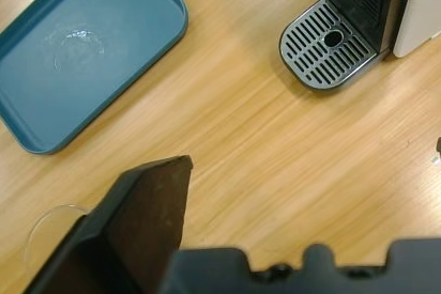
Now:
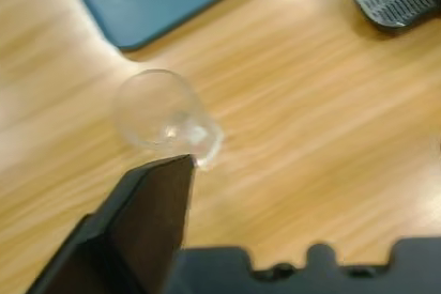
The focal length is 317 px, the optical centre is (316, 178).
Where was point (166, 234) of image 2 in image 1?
on the gripper
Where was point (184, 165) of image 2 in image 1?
on the gripper
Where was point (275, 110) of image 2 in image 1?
[216, 198]
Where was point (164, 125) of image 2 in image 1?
hidden
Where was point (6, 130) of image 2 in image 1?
out of view
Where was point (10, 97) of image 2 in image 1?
out of view
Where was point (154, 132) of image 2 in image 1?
hidden
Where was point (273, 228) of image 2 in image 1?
out of view
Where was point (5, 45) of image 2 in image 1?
out of view
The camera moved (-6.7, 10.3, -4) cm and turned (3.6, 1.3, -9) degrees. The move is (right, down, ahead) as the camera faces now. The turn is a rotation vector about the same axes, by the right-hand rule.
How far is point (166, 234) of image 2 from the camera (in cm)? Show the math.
Same point in image 1: it moves with the camera, so can't triangulate
Depth by eye ≈ 9.9 cm
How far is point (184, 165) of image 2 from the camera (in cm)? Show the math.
Same point in image 1: it moves with the camera, so can't triangulate
Depth by eye ≈ 11.5 cm
